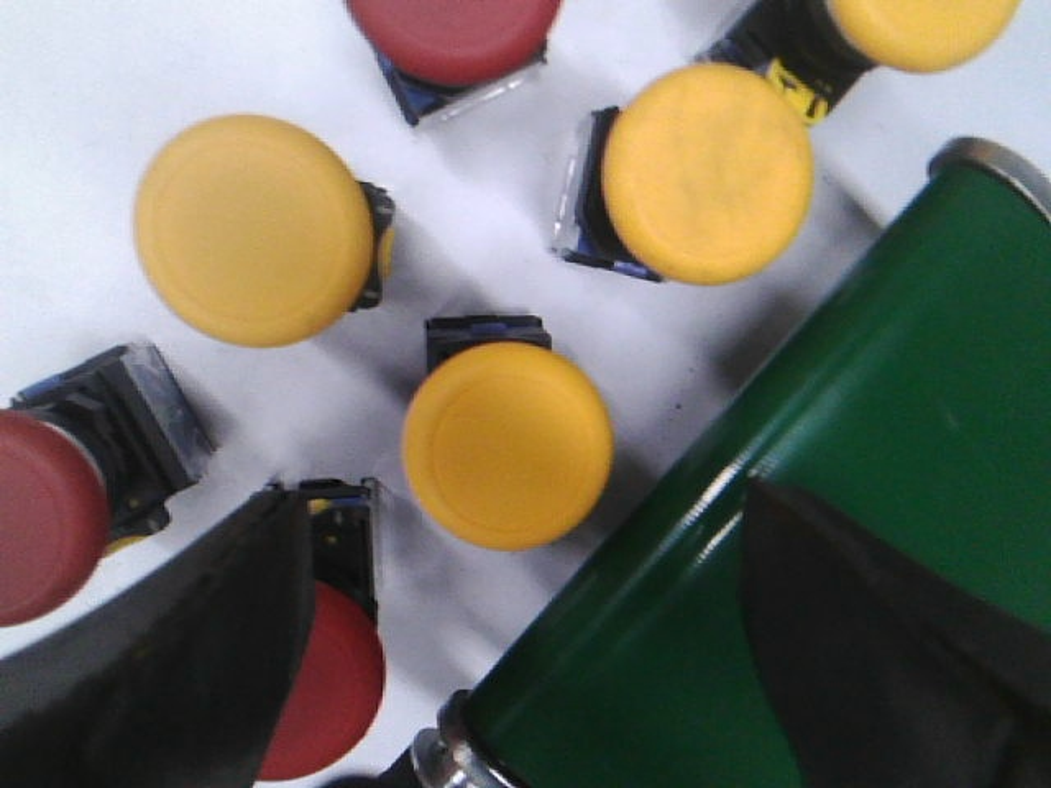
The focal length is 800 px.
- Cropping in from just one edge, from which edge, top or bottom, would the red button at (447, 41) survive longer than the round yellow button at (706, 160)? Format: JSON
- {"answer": "bottom"}
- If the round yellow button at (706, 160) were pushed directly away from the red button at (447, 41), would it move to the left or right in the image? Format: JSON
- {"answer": "right"}
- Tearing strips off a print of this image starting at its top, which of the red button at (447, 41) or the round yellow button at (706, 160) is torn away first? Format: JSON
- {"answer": "the red button"}
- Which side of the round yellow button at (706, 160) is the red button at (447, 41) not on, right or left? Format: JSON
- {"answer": "right"}
